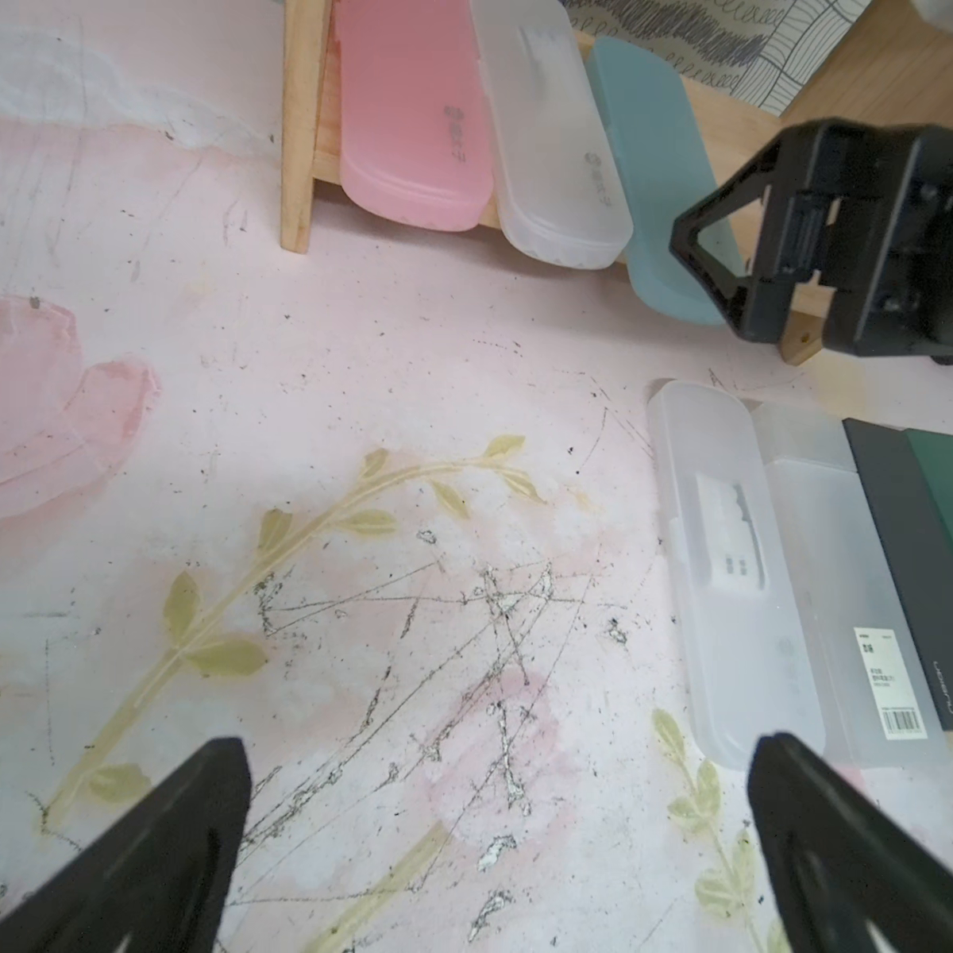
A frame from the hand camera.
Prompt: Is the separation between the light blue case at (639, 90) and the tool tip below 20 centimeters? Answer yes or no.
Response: No

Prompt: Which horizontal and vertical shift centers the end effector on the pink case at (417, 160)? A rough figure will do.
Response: Left by 4 centimeters, up by 9 centimeters

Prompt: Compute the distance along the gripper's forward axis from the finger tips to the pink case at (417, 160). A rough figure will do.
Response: Approx. 22 centimeters

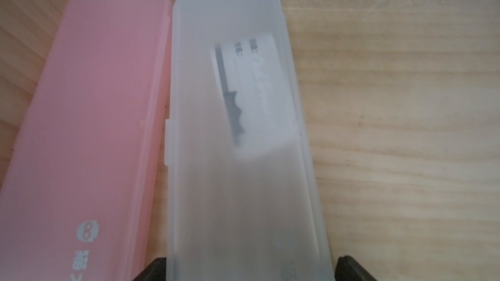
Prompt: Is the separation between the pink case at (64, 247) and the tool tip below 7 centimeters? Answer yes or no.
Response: No

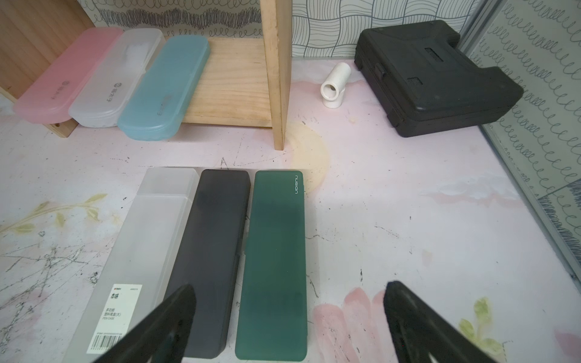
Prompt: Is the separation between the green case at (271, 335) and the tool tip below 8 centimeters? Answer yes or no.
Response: No

